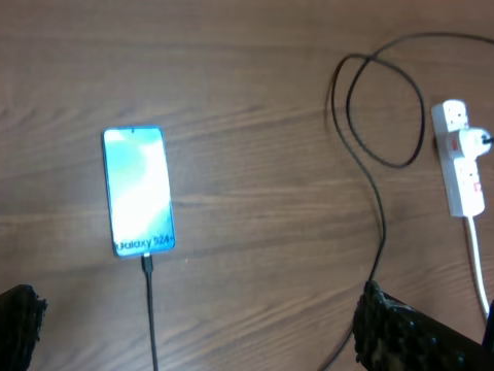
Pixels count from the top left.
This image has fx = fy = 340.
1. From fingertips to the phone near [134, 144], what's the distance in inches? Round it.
13 inches.
